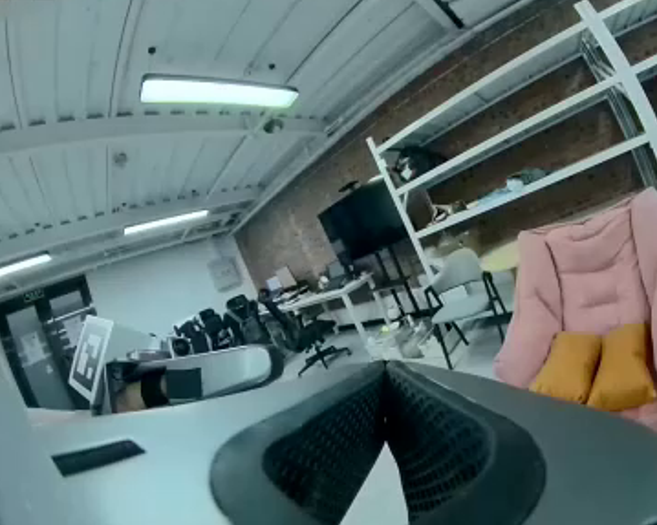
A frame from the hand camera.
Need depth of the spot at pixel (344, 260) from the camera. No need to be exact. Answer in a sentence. The spot at pixel (344, 260) sits 3.4m from the camera.
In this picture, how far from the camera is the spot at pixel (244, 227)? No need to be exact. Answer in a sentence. From the lens, the spot at pixel (244, 227) is about 5.9m away.
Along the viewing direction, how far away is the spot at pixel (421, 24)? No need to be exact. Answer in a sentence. The spot at pixel (421, 24) appears at a camera distance of 2.0m.
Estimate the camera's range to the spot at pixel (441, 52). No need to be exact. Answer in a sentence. The z-distance from the camera to the spot at pixel (441, 52) is 2.0m.
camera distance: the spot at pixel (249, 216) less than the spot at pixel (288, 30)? no
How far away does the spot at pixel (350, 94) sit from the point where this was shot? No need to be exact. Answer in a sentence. The camera sees the spot at pixel (350, 94) at a depth of 3.0m.
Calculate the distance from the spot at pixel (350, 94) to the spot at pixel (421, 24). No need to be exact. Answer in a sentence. The actual distance between the spot at pixel (350, 94) and the spot at pixel (421, 24) is close to 1.2m.
